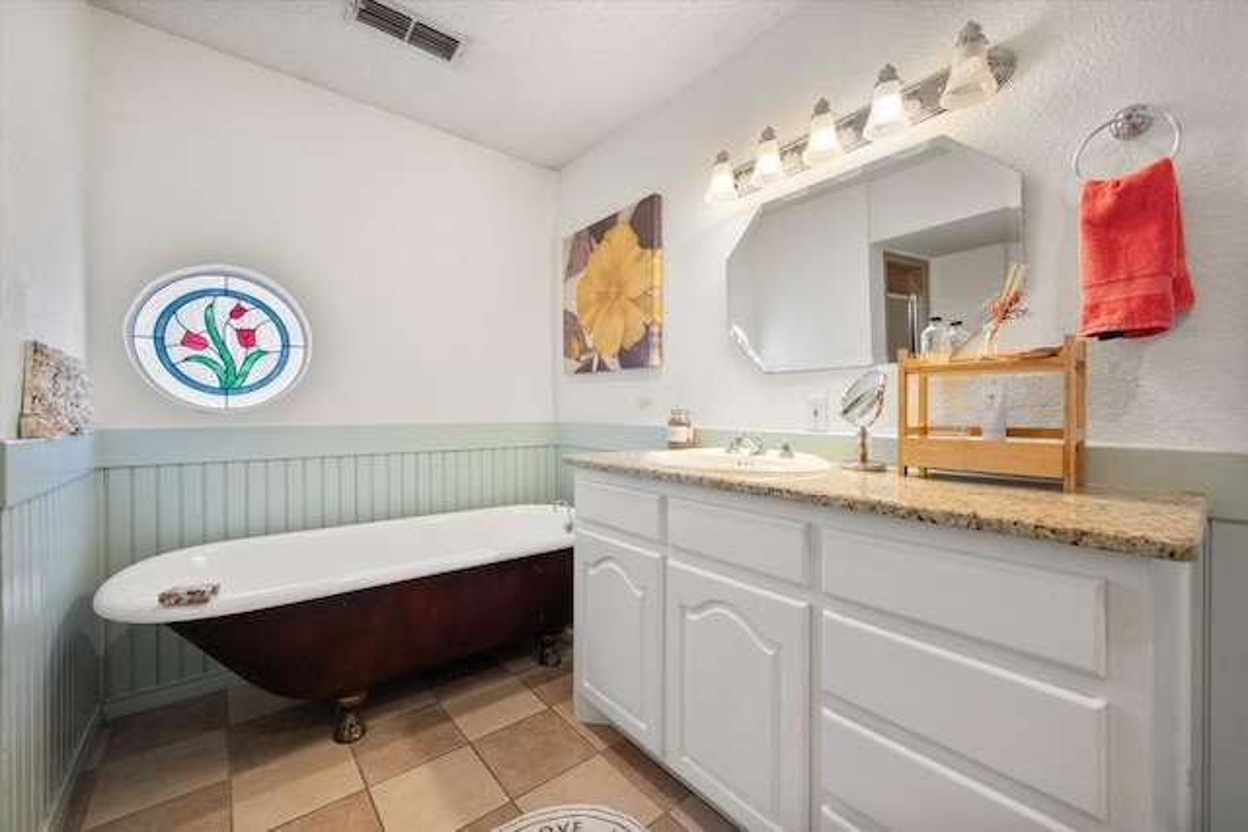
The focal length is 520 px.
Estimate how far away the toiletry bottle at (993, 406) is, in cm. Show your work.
Edges: (995, 381), (995, 440)
Actual span ≈ 14.3 cm
Span in pixels = 440 - 381 = 59 px
Depth = focal length × actual span / span in pixels = 520 × 14.3 / 59 = 126.0 cm
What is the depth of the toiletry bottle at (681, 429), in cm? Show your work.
Edges: (680, 408), (680, 449)
Actual span ≈ 16.3 cm
Span in pixels = 449 - 408 = 41 px
Depth = focal length × actual span / span in pixels = 520 × 16.3 / 41 = 206.7 cm
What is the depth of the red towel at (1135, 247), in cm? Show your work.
Edges: (1137, 170), (1139, 338)
Actual span ≈ 34.7 cm
Span in pixels = √((1139 - 1137)² + (338 - 170)²) = 168 px
Depth = focal length × actual span / span in pixels = 520 × 34.7 / 168 = 107.4 cm
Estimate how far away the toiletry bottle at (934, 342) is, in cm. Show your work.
Edges: (934, 316), (934, 362)
Actual span ≈ 12.6 cm
Span in pixels = 362 - 316 = 46 px
Depth = focal length × actual span / span in pixels = 520 × 12.6 / 46 = 142.4 cm
